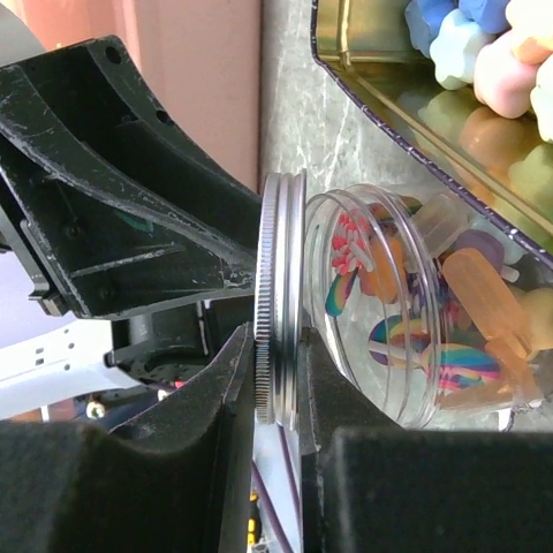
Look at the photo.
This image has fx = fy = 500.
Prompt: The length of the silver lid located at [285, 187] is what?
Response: about 7.0 centimeters

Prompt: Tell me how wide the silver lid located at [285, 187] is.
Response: about 1.2 centimeters

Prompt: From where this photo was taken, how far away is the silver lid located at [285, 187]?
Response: about 14.3 centimeters

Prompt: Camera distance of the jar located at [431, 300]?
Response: about 14.9 centimeters

